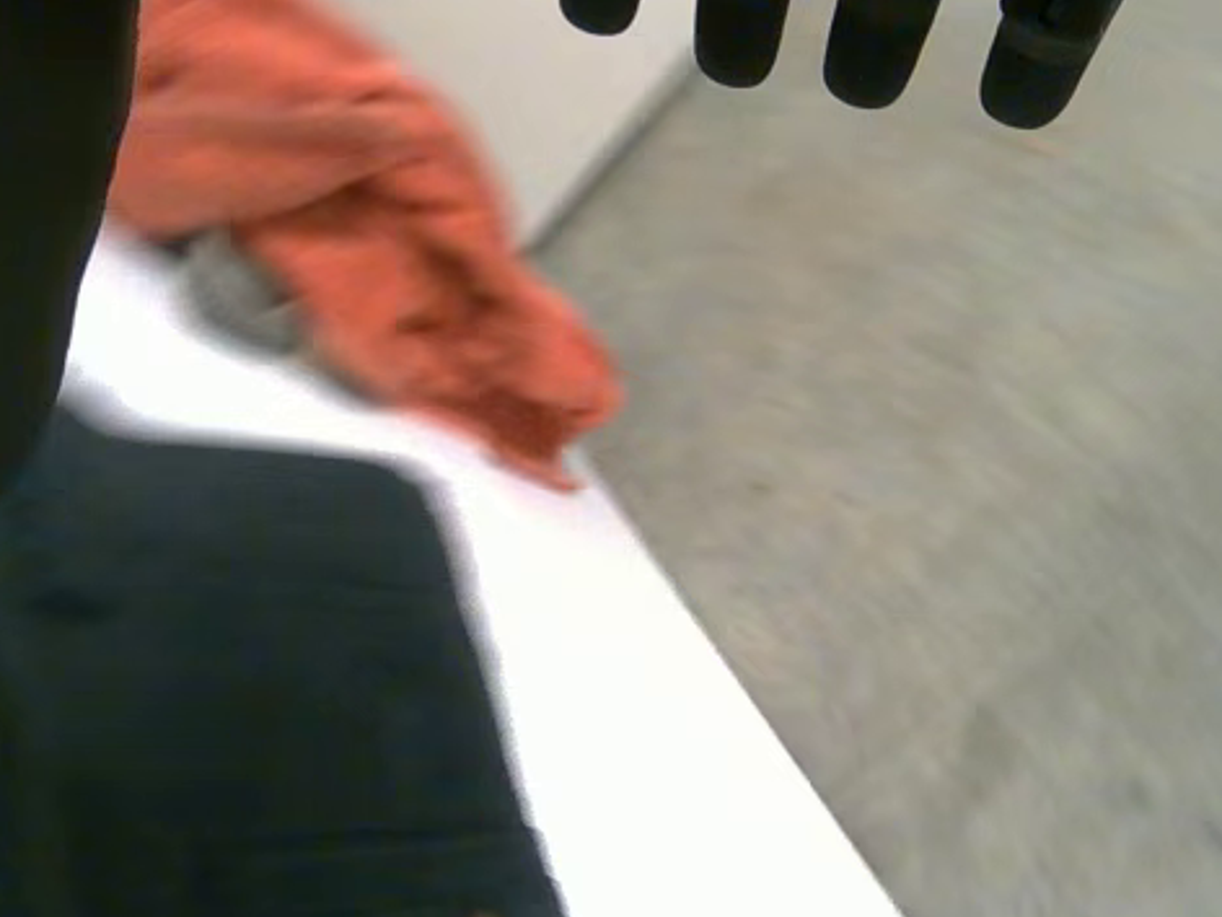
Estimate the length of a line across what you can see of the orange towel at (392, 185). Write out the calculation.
Real span ≈ 13.1 cm
Edges: (297, 296), (451, 118)
Span in the image = √((451 - 297)² + (296 - 118)²) = 235 px
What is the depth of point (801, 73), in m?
0.86
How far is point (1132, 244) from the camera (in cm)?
64.9
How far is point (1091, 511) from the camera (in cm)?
61.8
